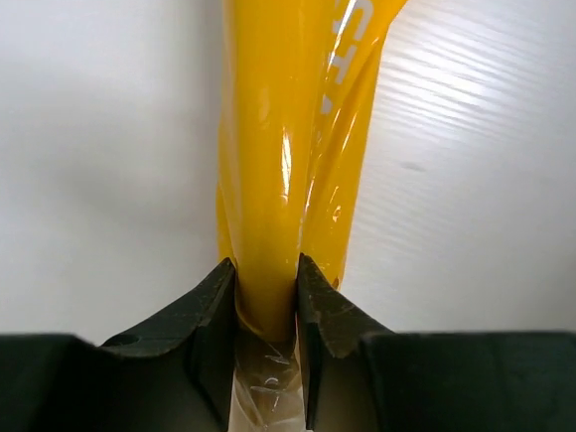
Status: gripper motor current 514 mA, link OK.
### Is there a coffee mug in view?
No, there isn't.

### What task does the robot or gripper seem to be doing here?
Gripping a plastic package

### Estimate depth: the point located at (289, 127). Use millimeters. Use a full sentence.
The estimated depth of the point located at (289, 127) from the camera is 110 mm.

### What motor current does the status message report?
The reported gripper motor current is 514 mA.

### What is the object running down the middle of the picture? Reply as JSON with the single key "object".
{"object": "shiny yellow plastic packaging"}

